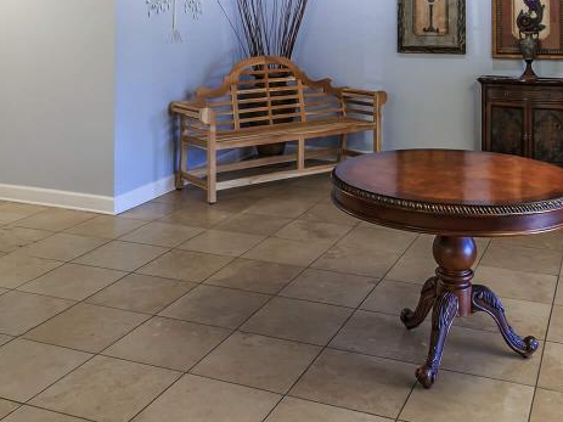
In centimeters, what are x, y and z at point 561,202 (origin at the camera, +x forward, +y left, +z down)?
(309, -98, -4)

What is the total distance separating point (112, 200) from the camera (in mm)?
5618

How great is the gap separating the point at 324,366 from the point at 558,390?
853 millimetres

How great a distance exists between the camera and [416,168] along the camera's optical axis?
3.61 m

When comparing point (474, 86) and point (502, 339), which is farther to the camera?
point (474, 86)

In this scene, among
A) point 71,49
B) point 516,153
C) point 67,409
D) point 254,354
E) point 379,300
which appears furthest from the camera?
point 516,153

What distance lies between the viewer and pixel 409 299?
418 cm

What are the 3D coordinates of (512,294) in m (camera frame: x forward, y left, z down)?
(4.31, -1.12, 0.39)

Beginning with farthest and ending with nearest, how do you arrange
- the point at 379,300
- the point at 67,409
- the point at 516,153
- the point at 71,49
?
the point at 516,153
the point at 71,49
the point at 379,300
the point at 67,409

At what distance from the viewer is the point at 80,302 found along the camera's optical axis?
396 centimetres

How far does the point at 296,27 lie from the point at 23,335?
4498 mm

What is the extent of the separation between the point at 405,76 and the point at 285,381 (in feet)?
15.0

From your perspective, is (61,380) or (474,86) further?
(474,86)

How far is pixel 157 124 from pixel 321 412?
352cm

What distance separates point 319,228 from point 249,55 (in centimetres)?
241

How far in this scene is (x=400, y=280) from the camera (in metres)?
4.48

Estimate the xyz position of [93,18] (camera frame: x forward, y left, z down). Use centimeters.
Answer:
(540, 129, -131)

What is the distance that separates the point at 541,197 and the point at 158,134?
361 cm

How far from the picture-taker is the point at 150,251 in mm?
4815

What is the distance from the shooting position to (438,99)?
7.23 m

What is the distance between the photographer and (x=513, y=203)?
299cm

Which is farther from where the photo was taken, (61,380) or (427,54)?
(427,54)

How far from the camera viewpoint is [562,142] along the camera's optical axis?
666 cm
